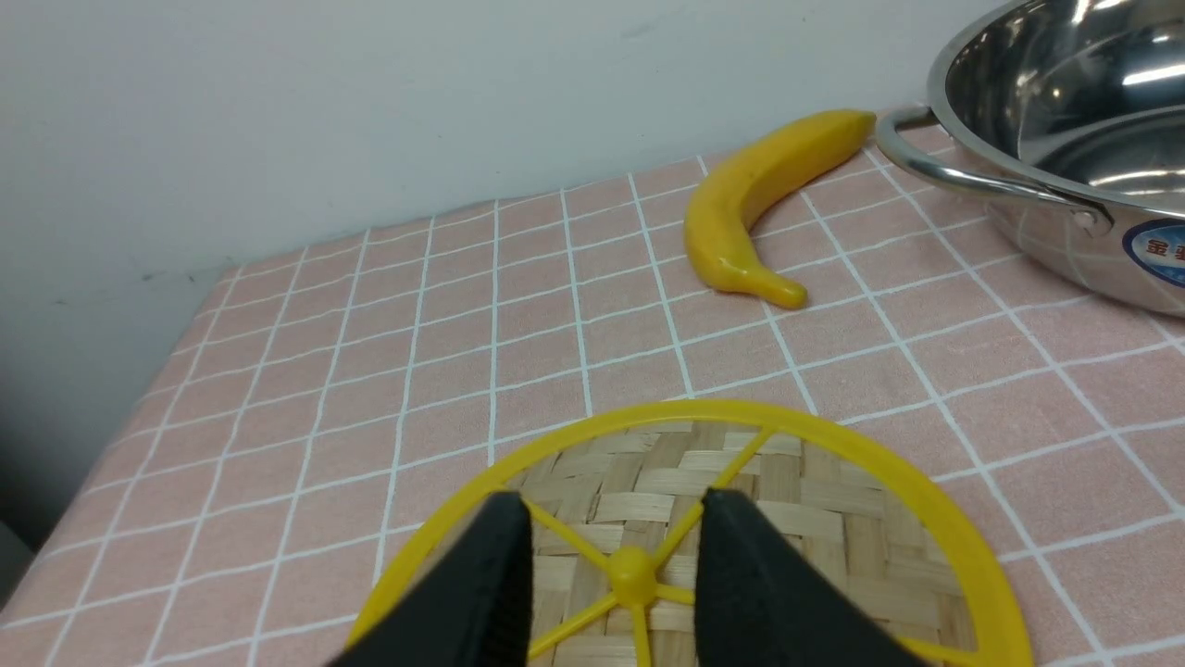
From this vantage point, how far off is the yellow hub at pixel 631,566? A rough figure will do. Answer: 26 centimetres
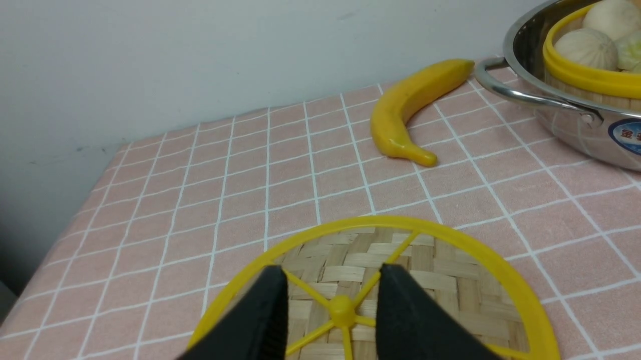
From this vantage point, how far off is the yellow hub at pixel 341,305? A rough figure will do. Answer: 26 centimetres
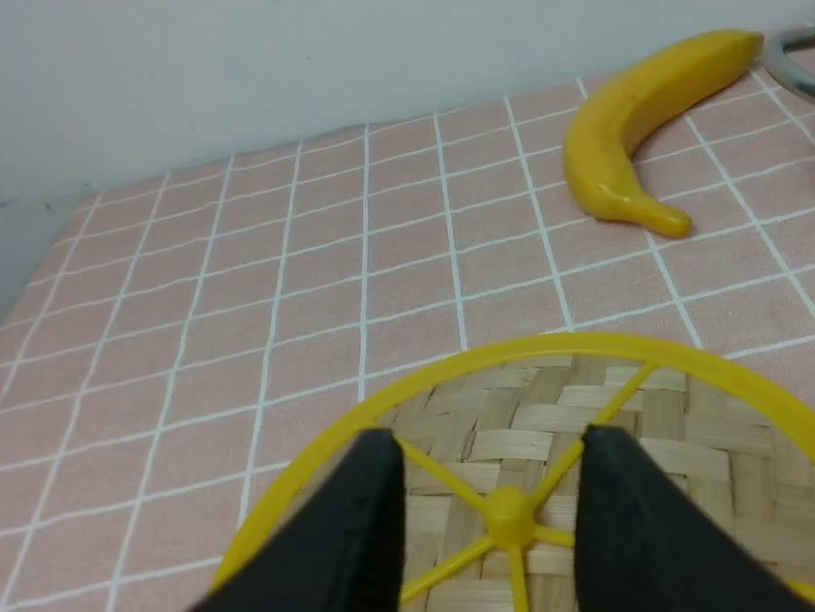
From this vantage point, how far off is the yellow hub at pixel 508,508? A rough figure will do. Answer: 26 centimetres
